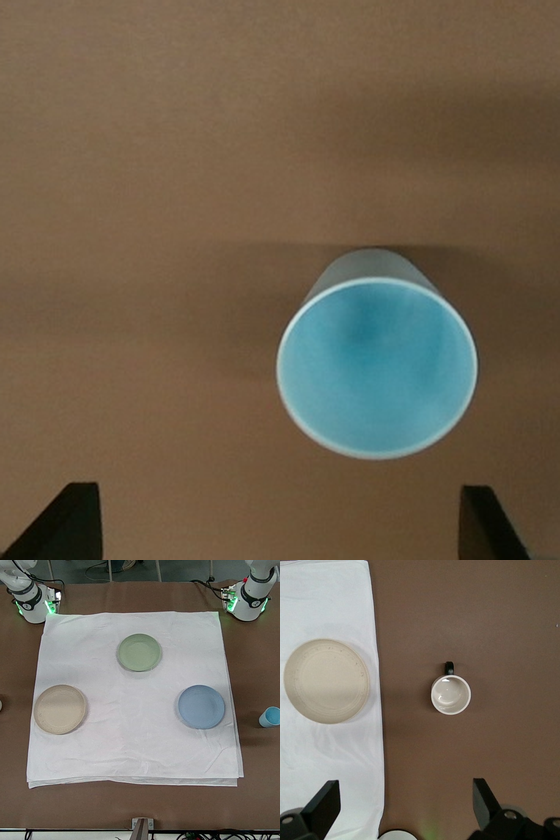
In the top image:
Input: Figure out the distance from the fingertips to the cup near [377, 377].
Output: My estimate: 5.5 inches.
